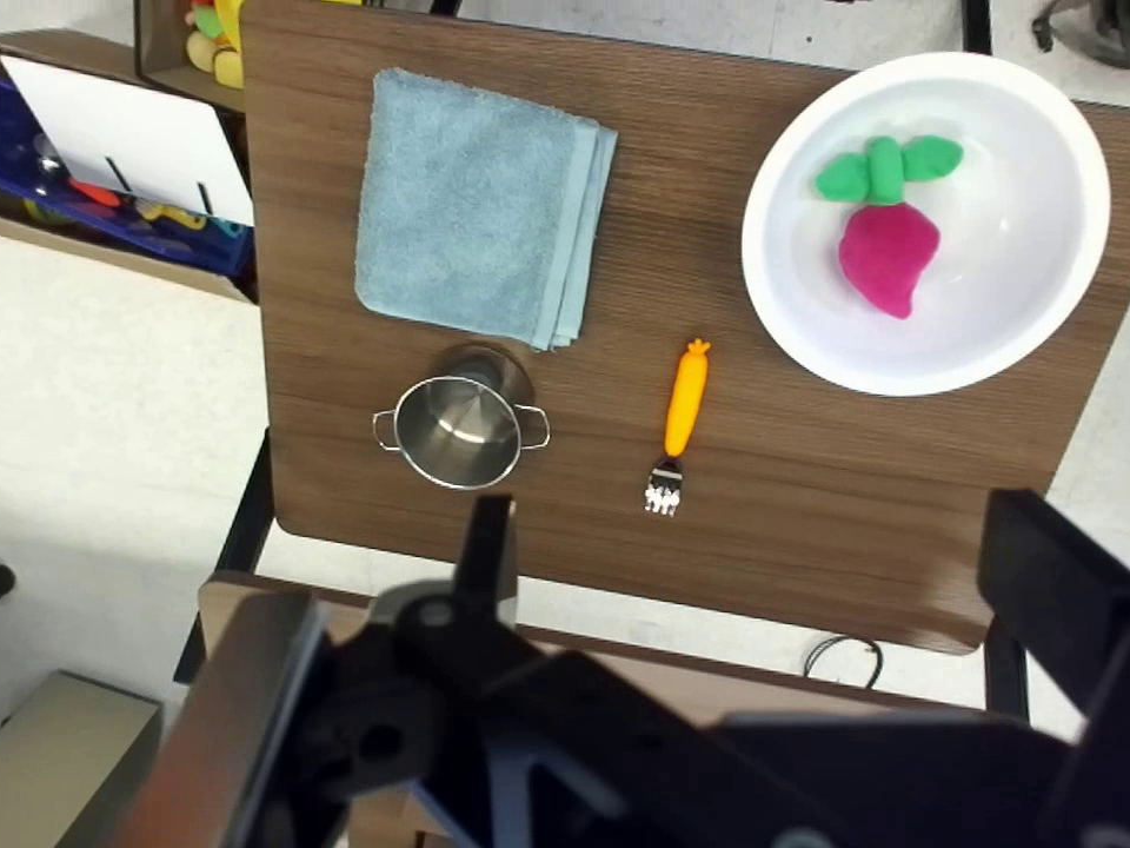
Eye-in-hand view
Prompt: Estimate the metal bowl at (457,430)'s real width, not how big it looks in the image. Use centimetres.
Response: about 10.9 centimetres

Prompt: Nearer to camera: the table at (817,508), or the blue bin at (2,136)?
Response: the table

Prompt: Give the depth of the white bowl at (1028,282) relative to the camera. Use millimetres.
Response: about 537 millimetres

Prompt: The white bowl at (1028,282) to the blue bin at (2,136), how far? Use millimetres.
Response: about 1271 millimetres

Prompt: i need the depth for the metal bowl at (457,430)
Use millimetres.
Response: about 691 millimetres

